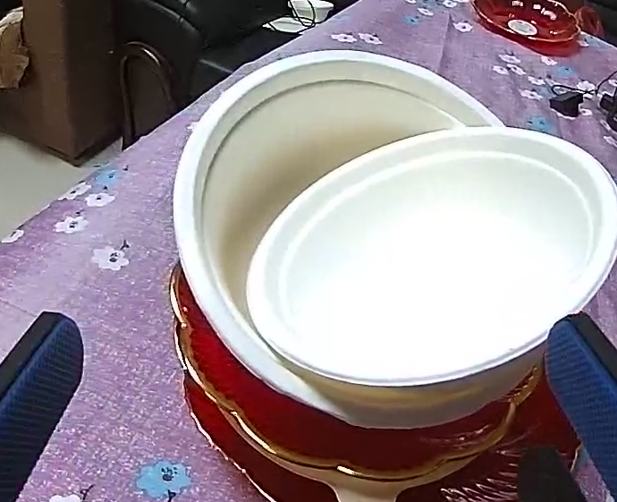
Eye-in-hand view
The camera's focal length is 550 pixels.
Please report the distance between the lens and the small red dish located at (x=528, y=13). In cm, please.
Roughly 71.9 centimeters.
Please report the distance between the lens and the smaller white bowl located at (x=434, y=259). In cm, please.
Roughly 20.9 centimeters.
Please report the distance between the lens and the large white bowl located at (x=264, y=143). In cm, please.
Roughly 21.4 centimeters.
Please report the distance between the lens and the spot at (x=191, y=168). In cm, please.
Roughly 18.1 centimeters.
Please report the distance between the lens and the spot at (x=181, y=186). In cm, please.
Roughly 17.8 centimeters.
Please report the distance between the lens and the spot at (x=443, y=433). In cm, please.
Roughly 19.5 centimeters.
